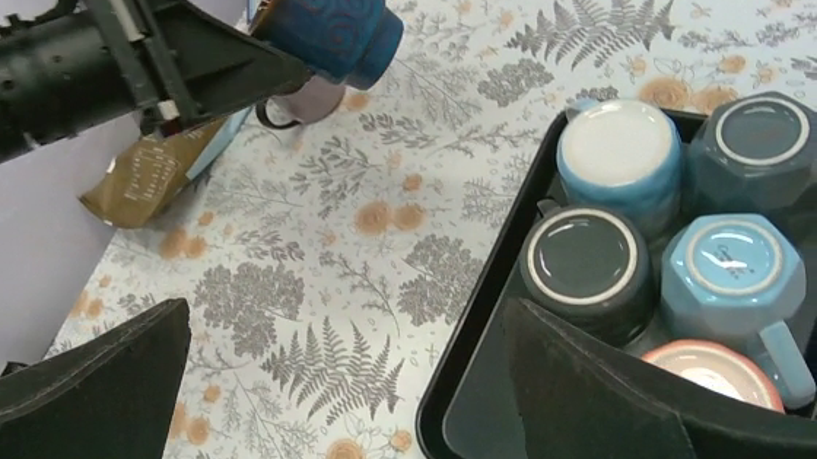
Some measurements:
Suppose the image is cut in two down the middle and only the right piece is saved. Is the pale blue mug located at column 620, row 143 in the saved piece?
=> Yes
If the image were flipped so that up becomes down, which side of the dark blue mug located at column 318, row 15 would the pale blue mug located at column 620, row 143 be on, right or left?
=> Right
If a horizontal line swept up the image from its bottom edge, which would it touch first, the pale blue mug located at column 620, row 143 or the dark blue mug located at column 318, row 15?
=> The pale blue mug
